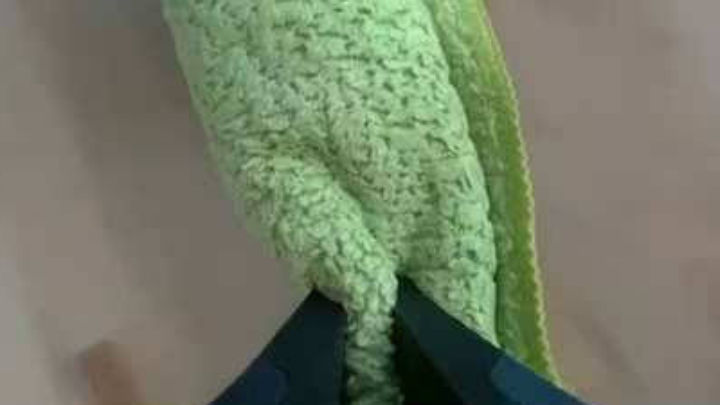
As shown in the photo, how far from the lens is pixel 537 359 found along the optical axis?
4.74 inches

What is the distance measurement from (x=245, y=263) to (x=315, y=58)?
0.196 feet

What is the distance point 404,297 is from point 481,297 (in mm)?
13

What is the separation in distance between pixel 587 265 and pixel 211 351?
88 mm

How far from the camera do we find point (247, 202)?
101mm

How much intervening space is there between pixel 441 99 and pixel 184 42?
4.9cm

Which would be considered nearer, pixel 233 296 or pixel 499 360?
pixel 499 360

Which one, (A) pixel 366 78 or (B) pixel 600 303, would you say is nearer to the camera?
(A) pixel 366 78

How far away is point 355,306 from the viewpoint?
0.301 ft

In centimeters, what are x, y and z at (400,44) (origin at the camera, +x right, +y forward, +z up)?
(0.7, 10.2, 2.7)

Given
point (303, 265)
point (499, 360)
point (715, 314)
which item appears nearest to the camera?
point (499, 360)

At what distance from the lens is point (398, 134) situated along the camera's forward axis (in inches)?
3.94

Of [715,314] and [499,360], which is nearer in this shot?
[499,360]

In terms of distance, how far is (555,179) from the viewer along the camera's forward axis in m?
0.132

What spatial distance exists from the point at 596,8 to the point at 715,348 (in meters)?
0.077

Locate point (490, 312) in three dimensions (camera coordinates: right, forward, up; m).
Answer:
(0.022, 0.099, -0.018)

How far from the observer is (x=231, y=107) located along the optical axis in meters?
0.103

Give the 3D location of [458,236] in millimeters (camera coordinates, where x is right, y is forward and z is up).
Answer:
(16, 98, -6)

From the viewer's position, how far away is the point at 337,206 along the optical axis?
98 millimetres

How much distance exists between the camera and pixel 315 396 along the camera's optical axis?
6.4cm

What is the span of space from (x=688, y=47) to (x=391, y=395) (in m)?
0.100

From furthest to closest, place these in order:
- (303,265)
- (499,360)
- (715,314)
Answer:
(715,314) > (303,265) > (499,360)

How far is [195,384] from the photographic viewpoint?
0.138 metres
